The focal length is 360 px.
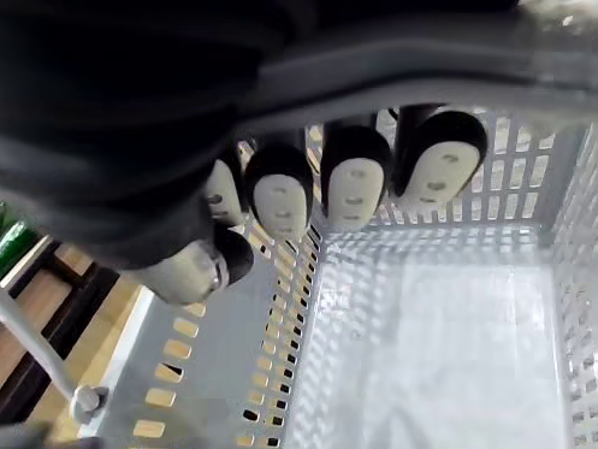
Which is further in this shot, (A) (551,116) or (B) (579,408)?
(B) (579,408)

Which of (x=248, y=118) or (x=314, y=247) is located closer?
(x=248, y=118)

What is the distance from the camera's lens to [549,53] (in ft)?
0.21

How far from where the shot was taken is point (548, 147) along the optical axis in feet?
0.93

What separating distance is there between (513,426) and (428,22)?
0.31 meters

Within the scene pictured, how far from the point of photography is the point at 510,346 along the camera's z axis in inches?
12.01

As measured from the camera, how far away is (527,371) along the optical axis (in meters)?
0.29

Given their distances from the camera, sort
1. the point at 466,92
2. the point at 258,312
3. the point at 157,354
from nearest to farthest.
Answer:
the point at 466,92 < the point at 157,354 < the point at 258,312

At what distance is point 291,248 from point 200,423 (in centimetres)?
17.9

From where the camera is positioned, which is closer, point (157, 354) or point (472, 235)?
point (157, 354)

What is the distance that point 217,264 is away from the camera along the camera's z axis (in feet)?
0.32

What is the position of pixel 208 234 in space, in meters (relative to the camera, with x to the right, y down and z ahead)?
(-0.023, 0.003, 0.092)

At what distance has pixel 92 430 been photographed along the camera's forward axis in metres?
0.18

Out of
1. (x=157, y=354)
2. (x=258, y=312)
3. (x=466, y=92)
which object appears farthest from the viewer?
(x=258, y=312)

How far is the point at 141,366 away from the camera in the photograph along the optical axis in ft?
0.65

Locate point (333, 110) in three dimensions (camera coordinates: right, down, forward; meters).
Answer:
(0.007, -0.022, 0.073)

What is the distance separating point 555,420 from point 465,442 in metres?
0.06

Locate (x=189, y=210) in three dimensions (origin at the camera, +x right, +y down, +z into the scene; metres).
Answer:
(-0.023, -0.003, 0.074)

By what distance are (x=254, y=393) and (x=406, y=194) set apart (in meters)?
0.25

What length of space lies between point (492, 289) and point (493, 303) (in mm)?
13

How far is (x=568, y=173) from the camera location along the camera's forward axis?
11.51 inches

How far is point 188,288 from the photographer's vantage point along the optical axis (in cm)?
9.4

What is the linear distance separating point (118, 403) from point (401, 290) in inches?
10.43
